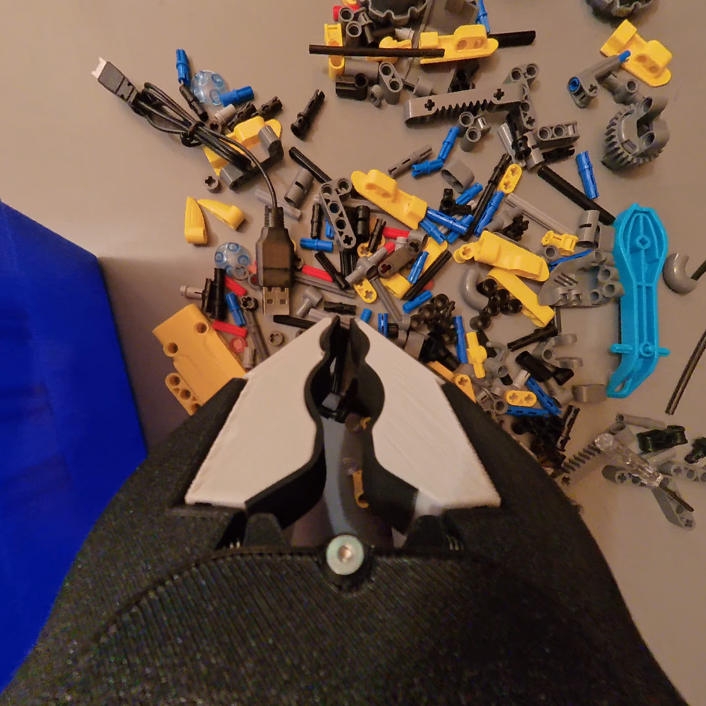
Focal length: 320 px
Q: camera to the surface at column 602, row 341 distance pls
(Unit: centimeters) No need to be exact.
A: The z-distance from the camera to the surface at column 602, row 341 is 17 cm.
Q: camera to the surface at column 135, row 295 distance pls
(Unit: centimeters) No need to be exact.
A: The z-distance from the camera to the surface at column 135, row 295 is 15 cm.
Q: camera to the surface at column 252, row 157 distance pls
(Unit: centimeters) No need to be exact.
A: The z-distance from the camera to the surface at column 252, row 157 is 14 cm.
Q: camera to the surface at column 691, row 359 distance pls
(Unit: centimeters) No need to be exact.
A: The z-distance from the camera to the surface at column 691, row 359 is 17 cm.
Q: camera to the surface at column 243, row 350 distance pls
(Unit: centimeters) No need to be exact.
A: The z-distance from the camera to the surface at column 243, row 350 is 15 cm.
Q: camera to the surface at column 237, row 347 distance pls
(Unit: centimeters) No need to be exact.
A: The z-distance from the camera to the surface at column 237, row 347 is 16 cm.
